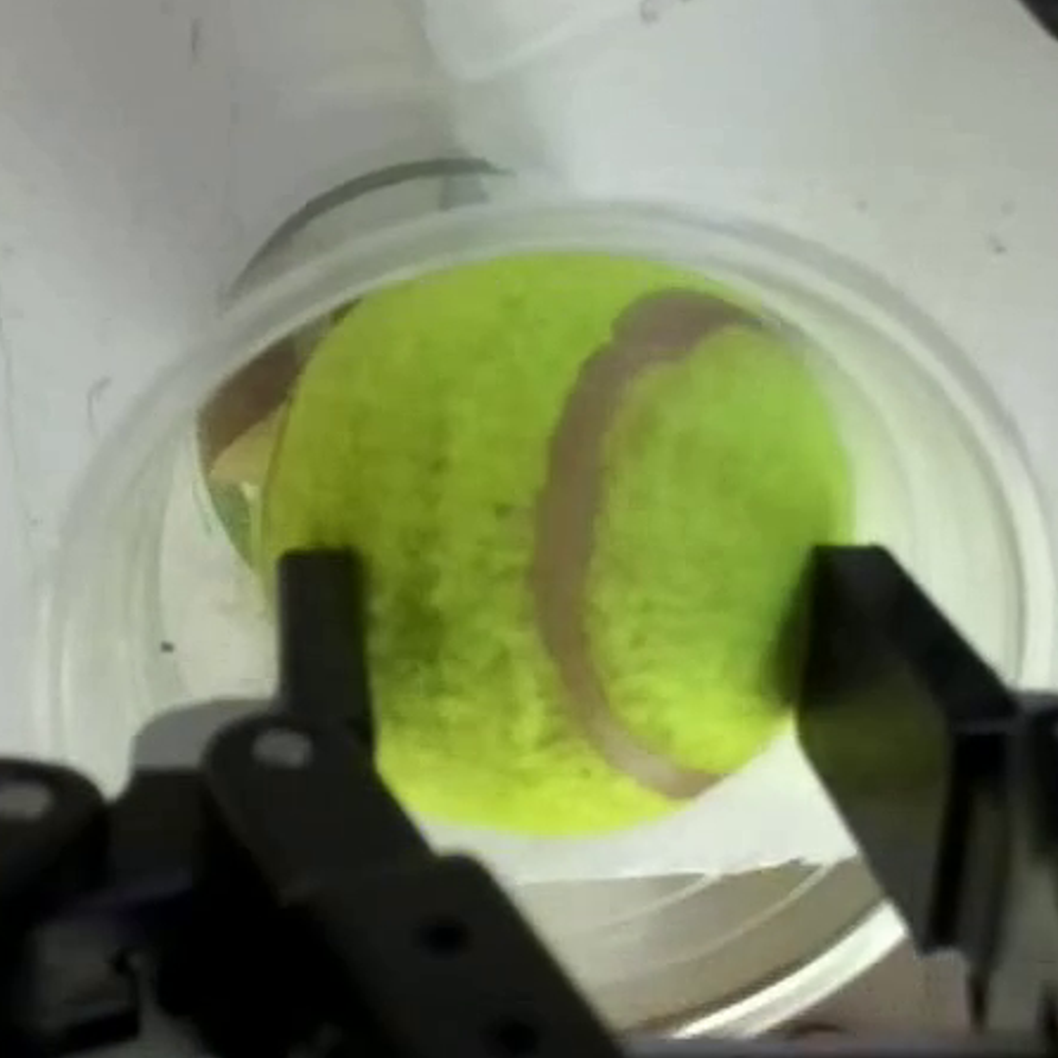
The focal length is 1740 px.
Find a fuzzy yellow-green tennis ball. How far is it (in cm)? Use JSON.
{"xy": [558, 432], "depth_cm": 16.8}
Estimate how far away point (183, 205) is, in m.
0.253
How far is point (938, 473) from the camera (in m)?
0.228
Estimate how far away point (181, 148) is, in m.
0.250
